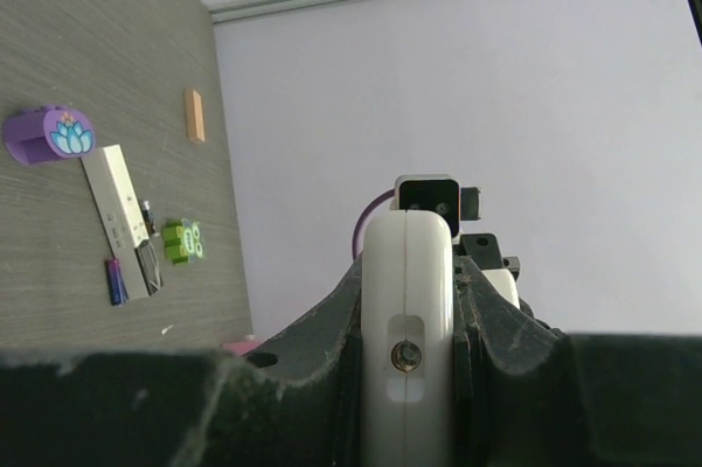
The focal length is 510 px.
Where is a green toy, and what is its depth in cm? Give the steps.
Pixel: (181, 231)
Endpoints: (178, 221), (186, 262)
Span in pixels = √((186 − 178)² + (262 − 221)²) = 42 px
Actual span ≈ 5.1 cm
Depth = focal length × actual span ÷ span in pixels = 510 × 5.1 ÷ 42 = 61.9 cm
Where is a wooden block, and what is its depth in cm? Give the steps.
Pixel: (195, 109)
Endpoints: (193, 88), (196, 141)
Span in pixels = √((196 − 193)² + (141 − 88)²) = 53 px
Actual span ≈ 8.0 cm
Depth = focal length × actual span ÷ span in pixels = 510 × 8.0 ÷ 53 = 77.0 cm
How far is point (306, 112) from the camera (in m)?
0.943
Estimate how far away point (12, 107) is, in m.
0.392
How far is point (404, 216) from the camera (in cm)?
9.4
